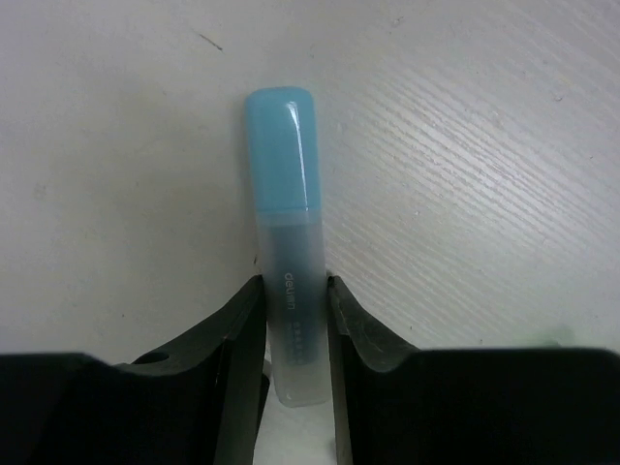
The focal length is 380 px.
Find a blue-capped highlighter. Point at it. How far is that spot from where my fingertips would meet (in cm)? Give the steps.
Where the fingertips would meet: at (298, 284), depth: about 14.9 cm
Blue-capped highlighter: at (281, 123), depth: about 12.5 cm
Forward = object depth - fingertip depth = 12.5 - 14.9 = -2.4 cm
Right of the fingertips: about -0.5 cm
Down from the fingertips: about -5.6 cm
Total distance = sqrt(forward^2 + right^2 + down^2) = sqrt((-2.4)^2 + (-0.5)^2 + (-5.6)^2) = 6.1 cm
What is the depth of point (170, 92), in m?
0.14
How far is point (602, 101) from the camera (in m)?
0.14
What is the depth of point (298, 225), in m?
0.13
